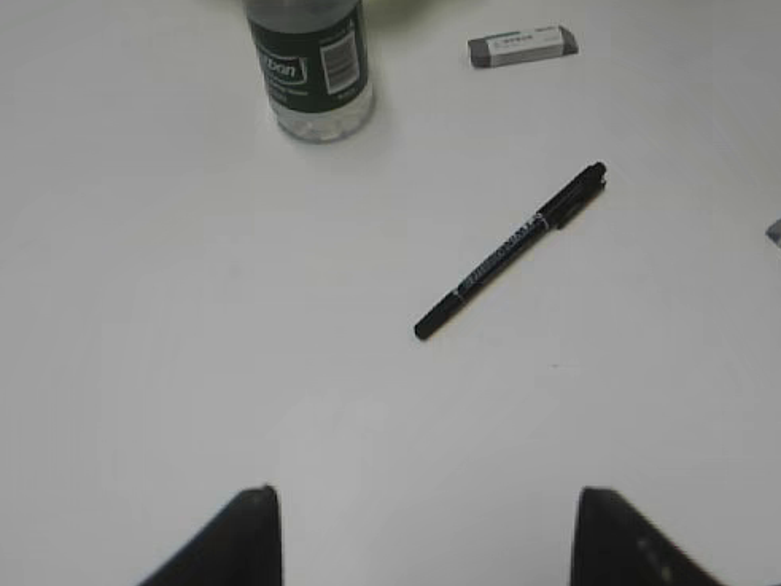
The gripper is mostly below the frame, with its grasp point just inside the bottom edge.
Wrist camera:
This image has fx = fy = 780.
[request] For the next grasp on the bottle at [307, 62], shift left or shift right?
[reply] left
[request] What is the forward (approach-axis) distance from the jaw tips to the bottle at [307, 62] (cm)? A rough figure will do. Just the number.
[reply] 31
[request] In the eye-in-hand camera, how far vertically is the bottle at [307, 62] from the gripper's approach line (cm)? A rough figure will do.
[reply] up 6
